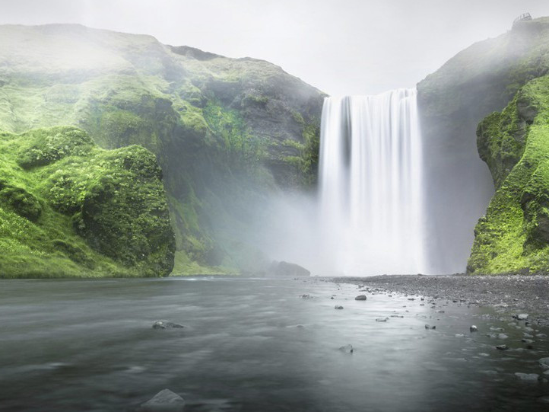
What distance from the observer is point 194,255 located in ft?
220

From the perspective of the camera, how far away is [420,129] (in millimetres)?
76371

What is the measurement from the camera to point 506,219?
41251 mm

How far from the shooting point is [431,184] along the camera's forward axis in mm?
76766

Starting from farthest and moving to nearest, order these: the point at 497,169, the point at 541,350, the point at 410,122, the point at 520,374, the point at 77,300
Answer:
the point at 410,122 → the point at 497,169 → the point at 77,300 → the point at 541,350 → the point at 520,374

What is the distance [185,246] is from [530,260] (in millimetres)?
48132

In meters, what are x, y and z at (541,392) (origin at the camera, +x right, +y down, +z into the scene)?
(3.25, 2.26, 5.07)

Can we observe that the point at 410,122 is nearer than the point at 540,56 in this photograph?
No

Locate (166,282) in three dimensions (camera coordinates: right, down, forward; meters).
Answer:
(-8.73, 6.13, 34.31)

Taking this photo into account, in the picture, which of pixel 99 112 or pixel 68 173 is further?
pixel 99 112

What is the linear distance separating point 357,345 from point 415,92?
77843 millimetres

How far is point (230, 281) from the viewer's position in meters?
37.7

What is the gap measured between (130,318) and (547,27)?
8348 centimetres

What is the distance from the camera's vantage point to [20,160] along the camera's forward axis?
1875 inches

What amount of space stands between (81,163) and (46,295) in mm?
33219

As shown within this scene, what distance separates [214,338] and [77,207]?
4067 cm

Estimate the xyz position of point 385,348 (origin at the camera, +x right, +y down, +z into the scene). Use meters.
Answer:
(2.15, 2.74, 8.12)

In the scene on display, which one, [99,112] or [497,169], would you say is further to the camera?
[99,112]

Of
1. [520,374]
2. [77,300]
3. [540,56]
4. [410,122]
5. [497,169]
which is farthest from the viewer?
[410,122]

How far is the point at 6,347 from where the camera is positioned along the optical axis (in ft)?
26.7

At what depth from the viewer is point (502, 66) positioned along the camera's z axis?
68.4m

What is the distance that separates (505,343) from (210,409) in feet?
20.4

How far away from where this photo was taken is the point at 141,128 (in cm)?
6933
